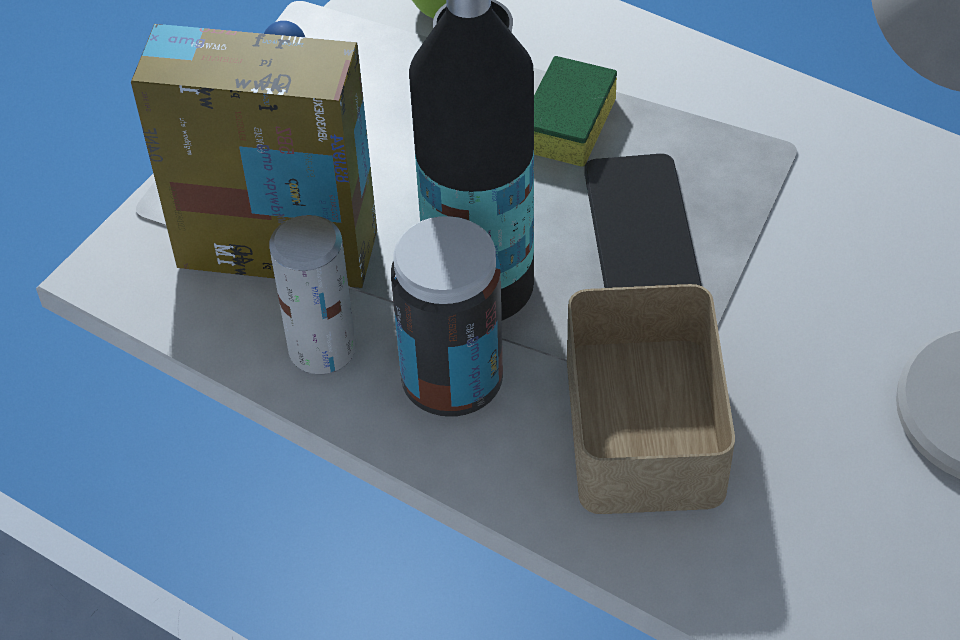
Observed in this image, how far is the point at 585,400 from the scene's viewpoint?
52.39 inches

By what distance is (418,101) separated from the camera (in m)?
1.219

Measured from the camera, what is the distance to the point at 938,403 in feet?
4.284

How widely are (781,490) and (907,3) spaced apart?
0.374 meters

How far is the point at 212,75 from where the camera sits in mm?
1264

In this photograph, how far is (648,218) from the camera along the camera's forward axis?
143.7 centimetres

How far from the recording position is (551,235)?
1.439 m

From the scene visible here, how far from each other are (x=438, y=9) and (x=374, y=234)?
255 mm

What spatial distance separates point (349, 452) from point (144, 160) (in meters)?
1.588

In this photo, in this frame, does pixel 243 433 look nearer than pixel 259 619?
No

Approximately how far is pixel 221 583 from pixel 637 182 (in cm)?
107.6

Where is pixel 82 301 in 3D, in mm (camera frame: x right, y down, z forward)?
(-321, -15, 1411)

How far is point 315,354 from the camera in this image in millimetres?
1334

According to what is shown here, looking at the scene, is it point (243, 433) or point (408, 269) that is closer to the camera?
point (408, 269)

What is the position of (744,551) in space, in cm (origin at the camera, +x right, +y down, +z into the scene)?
(19.0, 16.6, 125.1)

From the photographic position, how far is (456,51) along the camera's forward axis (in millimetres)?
1185

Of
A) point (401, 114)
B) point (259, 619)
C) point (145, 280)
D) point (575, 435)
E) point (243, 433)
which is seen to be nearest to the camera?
point (575, 435)
